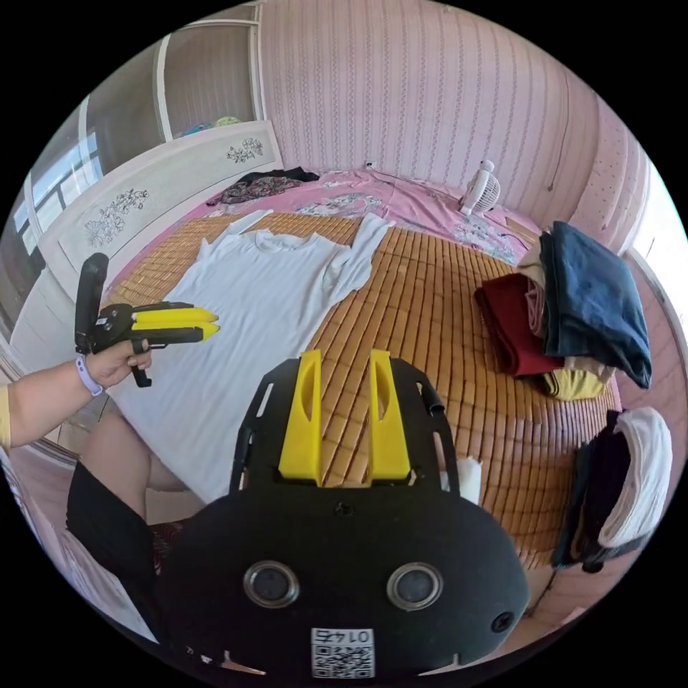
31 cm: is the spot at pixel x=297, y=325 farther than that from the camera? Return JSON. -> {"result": true}
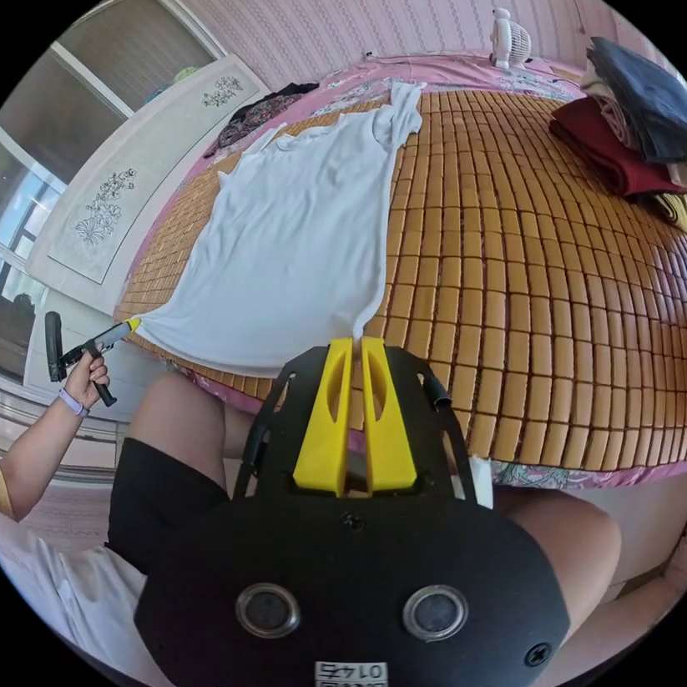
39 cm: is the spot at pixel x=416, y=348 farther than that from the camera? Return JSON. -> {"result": false}
